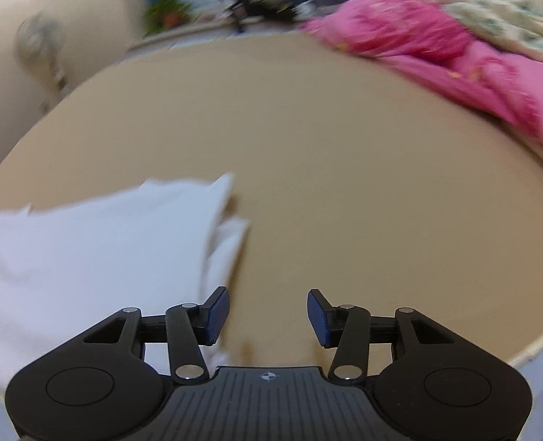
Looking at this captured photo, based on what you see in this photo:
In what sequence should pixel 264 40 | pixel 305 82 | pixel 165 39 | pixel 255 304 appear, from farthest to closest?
pixel 165 39
pixel 264 40
pixel 305 82
pixel 255 304

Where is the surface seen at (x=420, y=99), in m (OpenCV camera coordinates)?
(0.370, -0.305, 0.550)

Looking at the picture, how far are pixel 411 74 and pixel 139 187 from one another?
2.547 ft

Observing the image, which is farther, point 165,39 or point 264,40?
point 165,39

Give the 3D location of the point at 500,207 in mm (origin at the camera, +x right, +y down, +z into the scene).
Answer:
(340, -23, 293)

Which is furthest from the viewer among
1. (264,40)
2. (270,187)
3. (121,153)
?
(264,40)

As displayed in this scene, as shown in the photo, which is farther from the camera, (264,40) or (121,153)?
(264,40)

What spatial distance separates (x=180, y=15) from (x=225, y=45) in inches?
49.92

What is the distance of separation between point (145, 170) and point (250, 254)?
0.777 ft

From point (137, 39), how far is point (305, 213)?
2256 millimetres

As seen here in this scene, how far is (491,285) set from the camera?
217 millimetres

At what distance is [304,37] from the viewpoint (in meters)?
1.124

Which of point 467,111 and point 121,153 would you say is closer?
point 121,153

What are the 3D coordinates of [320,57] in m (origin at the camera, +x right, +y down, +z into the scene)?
(0.169, -0.570, 0.805)

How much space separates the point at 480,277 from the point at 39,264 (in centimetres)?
53.9

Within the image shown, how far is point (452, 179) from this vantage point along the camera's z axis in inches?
13.19

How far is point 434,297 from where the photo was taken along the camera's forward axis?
219 millimetres

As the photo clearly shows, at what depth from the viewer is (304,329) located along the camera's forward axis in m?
0.211

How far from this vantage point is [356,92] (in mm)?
557

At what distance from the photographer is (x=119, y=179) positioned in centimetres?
37.3

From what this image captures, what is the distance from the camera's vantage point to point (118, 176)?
14.99 inches

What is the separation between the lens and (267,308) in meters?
0.226

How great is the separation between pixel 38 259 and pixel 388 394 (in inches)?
15.92
